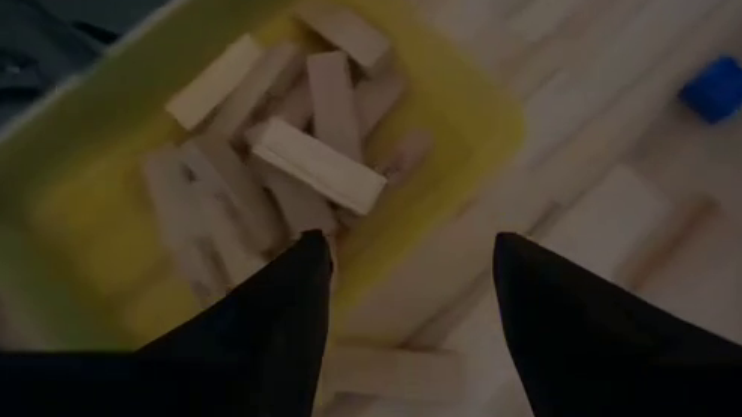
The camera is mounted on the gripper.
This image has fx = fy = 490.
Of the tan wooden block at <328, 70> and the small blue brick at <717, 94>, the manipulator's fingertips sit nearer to the tan wooden block.
